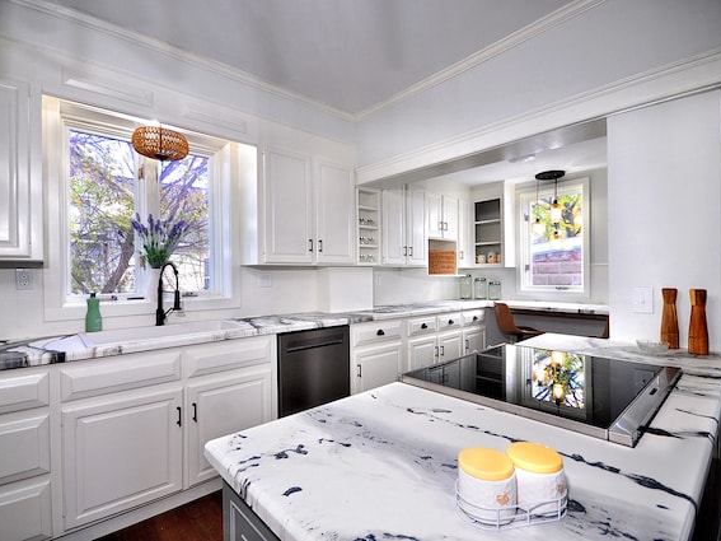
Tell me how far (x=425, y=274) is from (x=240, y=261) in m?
2.37

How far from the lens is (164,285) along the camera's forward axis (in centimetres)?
254

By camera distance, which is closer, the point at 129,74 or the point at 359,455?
the point at 359,455

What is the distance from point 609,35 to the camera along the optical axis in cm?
185

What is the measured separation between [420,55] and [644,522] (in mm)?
2578

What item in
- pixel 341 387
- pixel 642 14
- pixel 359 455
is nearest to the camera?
pixel 359 455

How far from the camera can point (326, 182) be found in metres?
3.09

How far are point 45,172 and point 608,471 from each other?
2.78 meters

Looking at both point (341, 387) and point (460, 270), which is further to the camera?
point (460, 270)

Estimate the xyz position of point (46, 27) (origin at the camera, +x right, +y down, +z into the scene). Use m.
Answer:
(-1.63, -1.26, 1.91)

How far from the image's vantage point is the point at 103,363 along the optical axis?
5.67 ft

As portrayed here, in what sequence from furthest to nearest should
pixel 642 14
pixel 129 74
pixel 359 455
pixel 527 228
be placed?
pixel 527 228 > pixel 129 74 > pixel 642 14 > pixel 359 455

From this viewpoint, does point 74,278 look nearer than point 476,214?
Yes

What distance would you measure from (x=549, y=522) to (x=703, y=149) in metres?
1.90

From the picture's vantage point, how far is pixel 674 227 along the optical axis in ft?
5.59

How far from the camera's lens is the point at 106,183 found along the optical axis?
2.34 meters

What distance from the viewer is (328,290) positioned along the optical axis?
3.16m

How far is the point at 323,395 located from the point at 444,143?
1.98m

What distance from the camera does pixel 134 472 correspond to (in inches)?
72.0

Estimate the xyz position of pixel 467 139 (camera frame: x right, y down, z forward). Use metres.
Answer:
(0.72, -0.88, 2.47)

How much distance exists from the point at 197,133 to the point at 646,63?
2.54 m

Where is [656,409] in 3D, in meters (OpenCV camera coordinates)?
(0.79, 0.37, 0.97)

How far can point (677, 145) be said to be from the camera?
1.70 metres
